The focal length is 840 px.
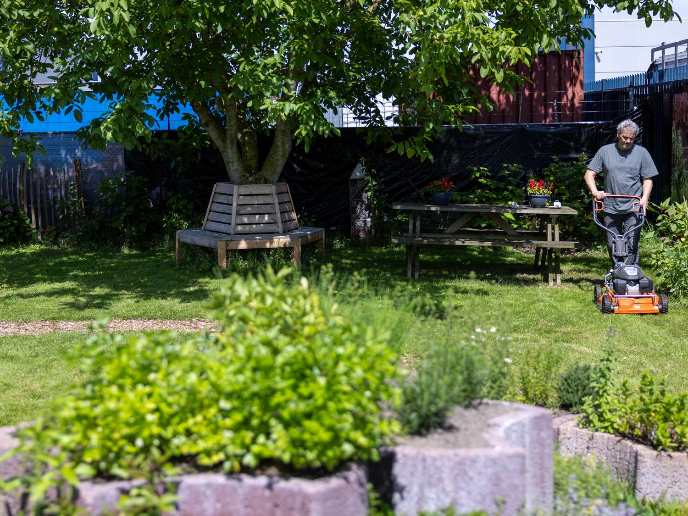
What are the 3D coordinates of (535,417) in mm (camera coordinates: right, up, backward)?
(807, -673, -3580)

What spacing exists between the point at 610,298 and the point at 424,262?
368 cm

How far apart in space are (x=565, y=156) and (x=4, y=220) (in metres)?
8.65

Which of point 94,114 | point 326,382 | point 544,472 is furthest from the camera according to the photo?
point 94,114

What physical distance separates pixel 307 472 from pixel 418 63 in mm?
5208

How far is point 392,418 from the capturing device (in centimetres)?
335

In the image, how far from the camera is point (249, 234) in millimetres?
10684

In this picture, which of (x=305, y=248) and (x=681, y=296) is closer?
(x=681, y=296)

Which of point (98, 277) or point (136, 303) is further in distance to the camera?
point (98, 277)

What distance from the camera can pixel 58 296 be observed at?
871cm

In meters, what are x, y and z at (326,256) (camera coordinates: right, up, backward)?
(-0.25, 0.02, -11.64)

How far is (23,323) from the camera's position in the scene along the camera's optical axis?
751 cm

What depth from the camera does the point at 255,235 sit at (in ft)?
34.7

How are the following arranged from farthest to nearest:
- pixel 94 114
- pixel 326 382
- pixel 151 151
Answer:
pixel 94 114 → pixel 151 151 → pixel 326 382

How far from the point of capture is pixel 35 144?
30.7 ft

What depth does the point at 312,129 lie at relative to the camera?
29.5 ft

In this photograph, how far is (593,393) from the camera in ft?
14.7

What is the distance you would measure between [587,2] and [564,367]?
663 cm

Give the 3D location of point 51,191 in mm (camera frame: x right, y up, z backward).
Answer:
(-4615, 1057, -13143)

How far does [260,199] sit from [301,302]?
24.8 feet

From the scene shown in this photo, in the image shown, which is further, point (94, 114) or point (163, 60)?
point (94, 114)

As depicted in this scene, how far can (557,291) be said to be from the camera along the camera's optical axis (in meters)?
9.09

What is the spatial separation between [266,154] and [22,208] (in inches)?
154
